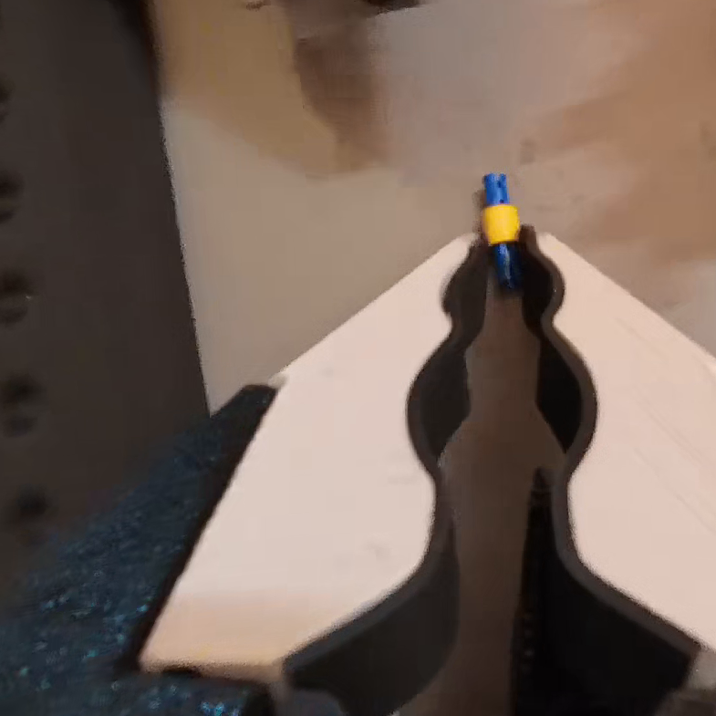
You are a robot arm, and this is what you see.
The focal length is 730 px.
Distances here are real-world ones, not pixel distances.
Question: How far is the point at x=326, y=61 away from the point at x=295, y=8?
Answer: ~1.7 cm

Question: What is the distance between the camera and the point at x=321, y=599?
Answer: ~7.2 cm

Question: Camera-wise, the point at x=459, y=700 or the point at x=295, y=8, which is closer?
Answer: the point at x=459, y=700

